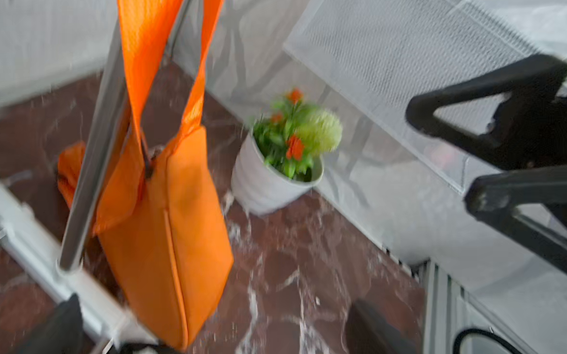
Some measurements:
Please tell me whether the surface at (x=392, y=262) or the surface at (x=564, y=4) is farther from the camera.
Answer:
The surface at (x=392, y=262)
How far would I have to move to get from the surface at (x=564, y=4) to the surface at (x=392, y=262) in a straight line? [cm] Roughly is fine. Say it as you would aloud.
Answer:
Forty-five centimetres
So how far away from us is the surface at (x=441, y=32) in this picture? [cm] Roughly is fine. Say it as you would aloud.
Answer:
Fifty-two centimetres
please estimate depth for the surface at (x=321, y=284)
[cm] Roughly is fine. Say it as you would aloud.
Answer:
Fifty-seven centimetres
